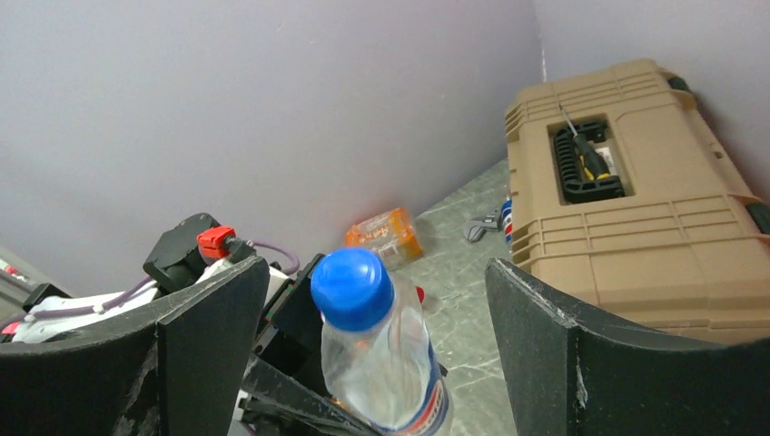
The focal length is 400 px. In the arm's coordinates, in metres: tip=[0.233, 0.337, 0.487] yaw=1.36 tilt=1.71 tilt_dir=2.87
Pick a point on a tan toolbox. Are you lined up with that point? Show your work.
Tan toolbox: at (643, 240)
Going straight down, the gripper lands at: (394, 292)
Offset right in the image ≈ 0.177 m
Offset up in the image ≈ 0.180 m
Image right, in the arm's axes = (cos(yaw), sin(yaw)) = (cos(1.36), sin(1.36)) = (0.209, 0.978)
Image up, in the arm's axes = (-sin(yaw), cos(yaw)) = (-0.978, 0.209)
Move = offset right × image right + offset up × image up = 0.177 × (0.209, 0.978) + 0.180 × (-0.978, 0.209) = (-0.139, 0.211) m
Goal = tip + move = (0.233, 0.337) + (-0.139, 0.211) = (0.094, 0.548) m
Distance to move = √((-0.139)² + 0.211²) = 0.253 m
Lined up (within 0.02 m)? 0.253 ≥ 0.02, so no
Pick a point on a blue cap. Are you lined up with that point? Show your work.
Blue cap: at (351, 285)
Going straight down, the gripper lands at: (394, 292)
Offset right in the image ≈ -0.010 m
Offset up in the image ≈ -0.007 m
Image right, in the arm's axes = (cos(yaw), sin(yaw)) = (cos(1.36), sin(1.36)) = (0.209, 0.978)
Image up, in the arm's axes = (-sin(yaw), cos(yaw)) = (-0.978, 0.209)
Move = offset right × image right + offset up × image up = -0.010 × (0.209, 0.978) + (-0.007) × (-0.978, 0.209) = (0.005, -0.011) m
Goal = tip + move = (0.233, 0.337) + (0.005, -0.011) = (0.238, 0.326) m
Distance to move = √(0.005² + (-0.011)²) = 0.012 m
Lined up (within 0.02 m)? 0.012 < 0.02, so yes
